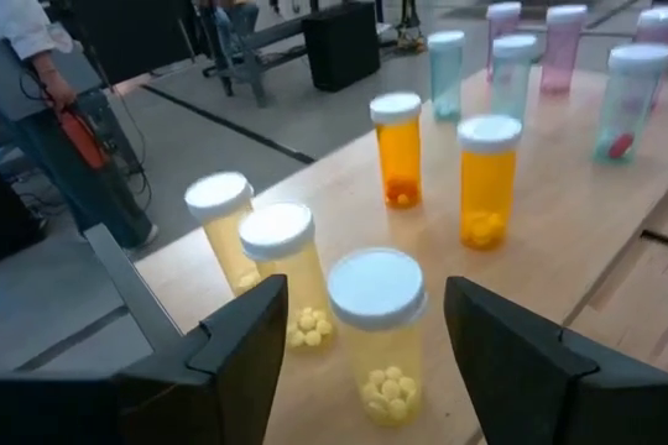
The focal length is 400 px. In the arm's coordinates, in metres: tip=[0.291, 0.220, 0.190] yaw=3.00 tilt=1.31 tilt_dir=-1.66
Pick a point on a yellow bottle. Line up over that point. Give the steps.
Yellow bottle: at (379, 334)
Spot straight below the gripper: (378, 317)
Offset right in the image ≈ -0.001 m
Offset up in the image ≈ -0.002 m
Image right, in the arm's axes = (cos(yaw), sin(yaw)) = (cos(3.00), sin(3.00)) = (-0.990, 0.141)
Image up, in the arm's axes = (-sin(yaw), cos(yaw)) = (-0.141, -0.990)
Move = offset right × image right + offset up × image up = -0.001 × (-0.990, 0.141) + (-0.002) × (-0.141, -0.990) = (0.001, 0.002) m
Goal = tip + move = (0.291, 0.220) + (0.001, 0.002) = (0.292, 0.222) m
Length of the move = √(0.001² + 0.002²) = 0.002 m
Lined up already (within 0.02 m)? 0.002 < 0.02, so yes
